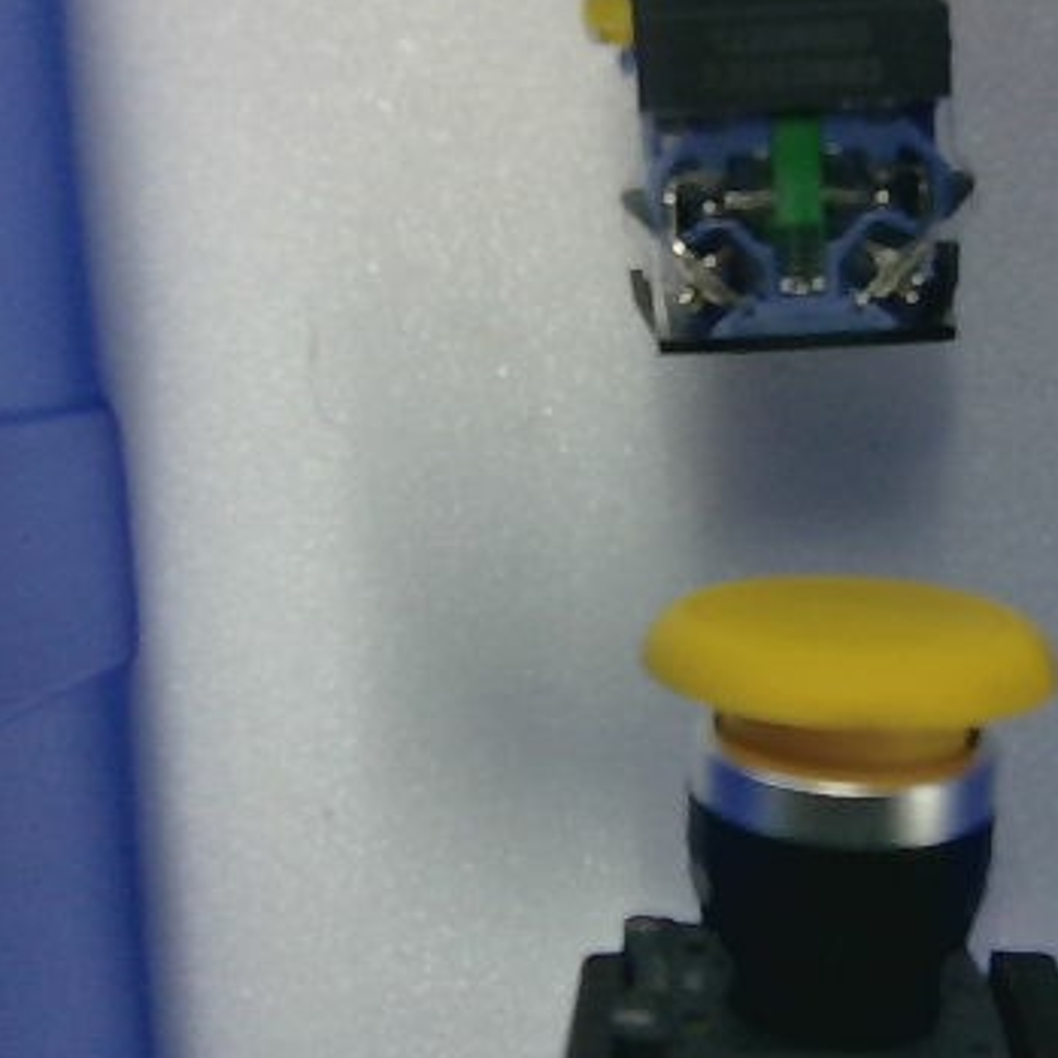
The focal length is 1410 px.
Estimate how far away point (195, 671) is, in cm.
18.4
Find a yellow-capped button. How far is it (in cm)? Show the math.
Location: (832, 653)
Opposite edges: (644, 653), (1050, 653)
Size in the image = 1050 - 644 = 406 px
Real size ≈ 3.9 cm
Distance = focal length × real size / size in the image = 1410 × 3.9 / 406 = 13.5 cm
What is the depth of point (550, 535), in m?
0.18
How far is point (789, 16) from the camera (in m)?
0.14
